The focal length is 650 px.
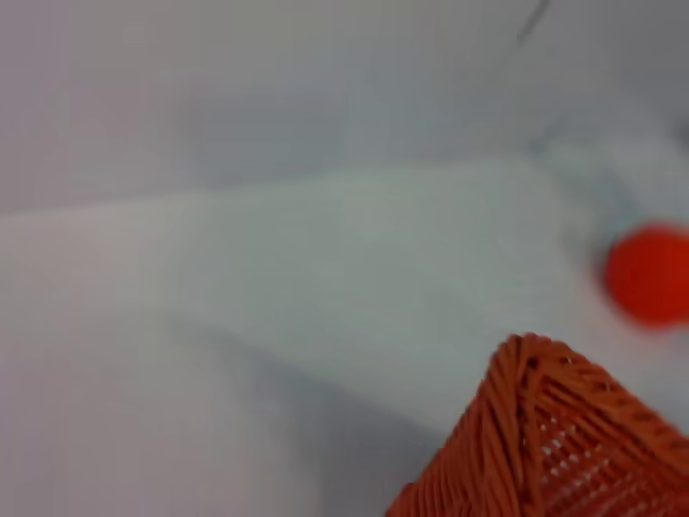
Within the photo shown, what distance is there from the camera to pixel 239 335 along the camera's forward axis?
1.237 ft

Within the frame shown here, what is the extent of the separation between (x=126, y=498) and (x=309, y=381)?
116 mm

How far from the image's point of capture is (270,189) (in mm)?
439

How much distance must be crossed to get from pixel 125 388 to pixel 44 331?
0.05m

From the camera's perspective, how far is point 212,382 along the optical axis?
1.167 feet

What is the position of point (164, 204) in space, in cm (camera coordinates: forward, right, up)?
(40.1, -10.5, 3.5)

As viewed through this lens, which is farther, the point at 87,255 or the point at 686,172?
the point at 686,172

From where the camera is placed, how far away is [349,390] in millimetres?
383

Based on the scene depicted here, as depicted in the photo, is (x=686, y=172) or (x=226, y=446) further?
(x=686, y=172)

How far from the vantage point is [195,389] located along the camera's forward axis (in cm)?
35.0

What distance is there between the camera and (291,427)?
14.01 inches

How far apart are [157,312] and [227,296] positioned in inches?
1.65

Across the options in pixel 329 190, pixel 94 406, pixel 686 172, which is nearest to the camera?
pixel 94 406

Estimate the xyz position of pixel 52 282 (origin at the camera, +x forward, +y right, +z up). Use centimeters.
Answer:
(35.4, -15.2, -1.1)

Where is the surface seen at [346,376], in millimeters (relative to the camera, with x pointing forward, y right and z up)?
(388, 5, -68)

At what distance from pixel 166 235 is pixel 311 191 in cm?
11.0

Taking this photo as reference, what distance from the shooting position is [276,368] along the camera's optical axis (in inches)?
14.73

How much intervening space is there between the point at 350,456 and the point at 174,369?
105 mm

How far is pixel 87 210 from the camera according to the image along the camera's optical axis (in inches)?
14.92

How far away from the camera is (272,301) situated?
39.7 centimetres

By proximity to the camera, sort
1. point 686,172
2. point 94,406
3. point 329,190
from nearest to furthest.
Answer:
point 94,406, point 329,190, point 686,172

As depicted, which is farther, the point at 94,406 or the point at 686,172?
the point at 686,172

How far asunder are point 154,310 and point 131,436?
7.2 centimetres
